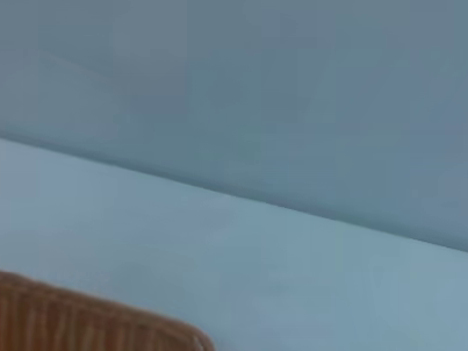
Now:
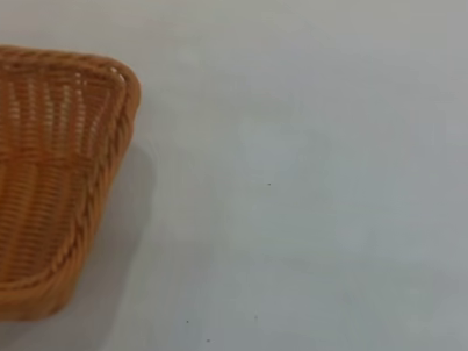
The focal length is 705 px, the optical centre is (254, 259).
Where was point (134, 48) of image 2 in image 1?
[216, 292]
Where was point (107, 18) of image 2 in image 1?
[198, 259]
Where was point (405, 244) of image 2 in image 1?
out of view
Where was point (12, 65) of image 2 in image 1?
[108, 319]
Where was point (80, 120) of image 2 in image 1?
out of view
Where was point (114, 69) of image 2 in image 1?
[196, 338]
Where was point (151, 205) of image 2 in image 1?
out of view
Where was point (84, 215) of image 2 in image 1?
out of view
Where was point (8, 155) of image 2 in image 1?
out of view
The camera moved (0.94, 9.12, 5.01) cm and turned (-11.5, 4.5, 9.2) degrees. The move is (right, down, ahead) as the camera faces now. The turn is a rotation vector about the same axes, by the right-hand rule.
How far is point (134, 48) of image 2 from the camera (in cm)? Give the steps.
Match in image 1: (216, 292)
Lens distortion: small
With the camera's turn undone = (216, 292) rotated by (11.5, -4.5, -9.2) degrees = (154, 160)
Parallax in y = 160 - 48 = 112 px
Pixels from centre = 160 - 259 = -99 px
Depth = (focal length × move down - pixels from centre × move ahead) / parallax = (705 × 9.12 - (-99) × 5.01) / 112 = (6429.6 - (-495.99)) / 112 = 6925.59 / 112 = 61.8 cm
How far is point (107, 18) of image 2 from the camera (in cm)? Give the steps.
Match in image 1: (198, 259)
Lens distortion: small
With the camera's turn undone = (198, 259) rotated by (11.5, -4.5, -9.2) degrees = (129, 129)
Parallax in y = 129 - 18 = 111 px
Pixels from centre = 129 - 259 = -130 px
Depth = (focal length × move down - pixels from centre × move ahead) / parallax = (705 × 9.12 - (-130) × 5.01) / 111 = (6429.6 - (-651.3)) / 111 = 7080.9 / 111 = 63.8 cm
